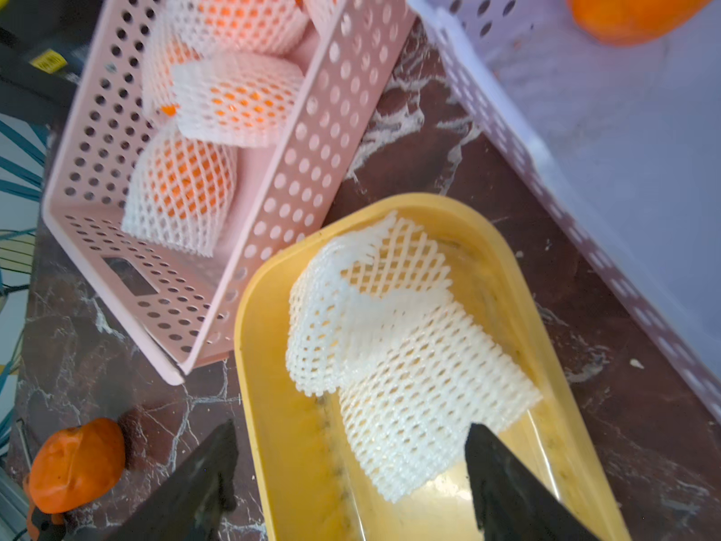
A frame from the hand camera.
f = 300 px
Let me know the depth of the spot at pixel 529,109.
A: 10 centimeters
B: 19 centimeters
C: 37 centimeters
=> B
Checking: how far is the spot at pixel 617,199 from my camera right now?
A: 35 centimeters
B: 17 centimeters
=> B
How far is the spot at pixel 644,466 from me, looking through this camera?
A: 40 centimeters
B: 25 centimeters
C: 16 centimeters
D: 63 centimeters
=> C
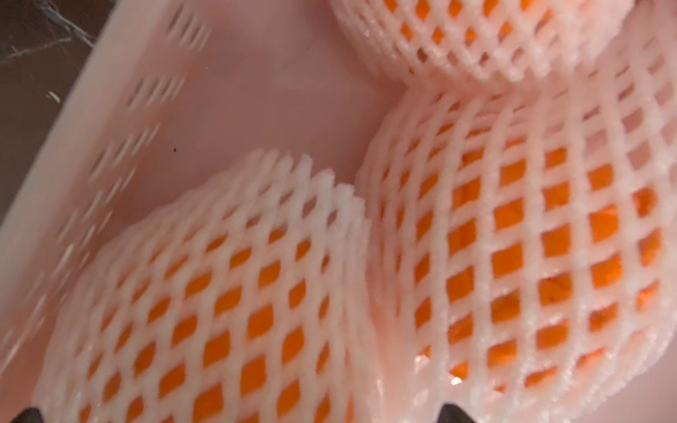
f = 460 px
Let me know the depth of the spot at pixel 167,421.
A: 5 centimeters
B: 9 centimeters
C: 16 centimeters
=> B
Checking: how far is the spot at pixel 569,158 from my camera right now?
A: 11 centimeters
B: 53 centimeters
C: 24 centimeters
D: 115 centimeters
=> A
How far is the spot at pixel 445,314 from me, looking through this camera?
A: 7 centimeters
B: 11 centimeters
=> B
